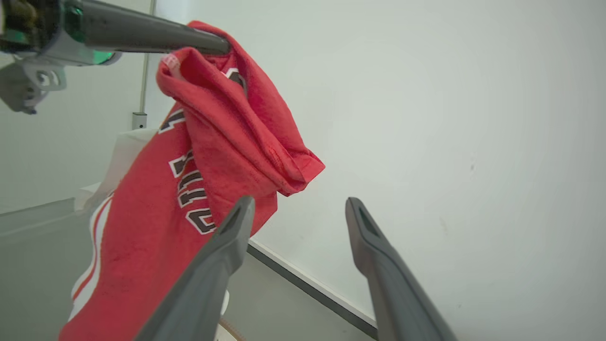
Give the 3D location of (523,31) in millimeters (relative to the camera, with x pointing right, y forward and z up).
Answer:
(453, 439, 321)

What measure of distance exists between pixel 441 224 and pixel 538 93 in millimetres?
342

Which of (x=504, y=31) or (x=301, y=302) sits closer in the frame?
(x=504, y=31)

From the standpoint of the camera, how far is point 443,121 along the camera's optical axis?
53.8cm

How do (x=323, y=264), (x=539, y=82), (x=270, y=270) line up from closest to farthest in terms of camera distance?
(x=539, y=82)
(x=323, y=264)
(x=270, y=270)

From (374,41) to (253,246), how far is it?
780mm

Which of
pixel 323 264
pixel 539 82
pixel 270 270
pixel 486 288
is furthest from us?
pixel 270 270

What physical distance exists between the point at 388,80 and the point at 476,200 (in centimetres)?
36.2

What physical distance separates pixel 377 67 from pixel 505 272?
1.934 feet

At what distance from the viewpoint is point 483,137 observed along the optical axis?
50.5cm

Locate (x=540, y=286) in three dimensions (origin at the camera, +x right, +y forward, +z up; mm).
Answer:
(543, 493, -225)

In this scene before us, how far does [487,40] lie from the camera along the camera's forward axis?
472 millimetres

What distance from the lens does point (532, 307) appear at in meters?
0.508

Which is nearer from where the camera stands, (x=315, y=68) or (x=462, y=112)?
(x=462, y=112)

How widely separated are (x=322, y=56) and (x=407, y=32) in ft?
0.734

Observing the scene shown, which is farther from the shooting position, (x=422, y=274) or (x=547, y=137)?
(x=422, y=274)

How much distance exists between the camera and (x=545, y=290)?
19.26 inches

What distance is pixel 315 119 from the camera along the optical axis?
2.282 feet

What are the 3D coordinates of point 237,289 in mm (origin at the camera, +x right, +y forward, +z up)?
(-223, 778, -342)

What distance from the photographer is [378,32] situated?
57.3cm

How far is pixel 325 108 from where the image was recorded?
2.214ft

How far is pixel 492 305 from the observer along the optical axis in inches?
21.63

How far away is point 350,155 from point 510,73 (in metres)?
0.391
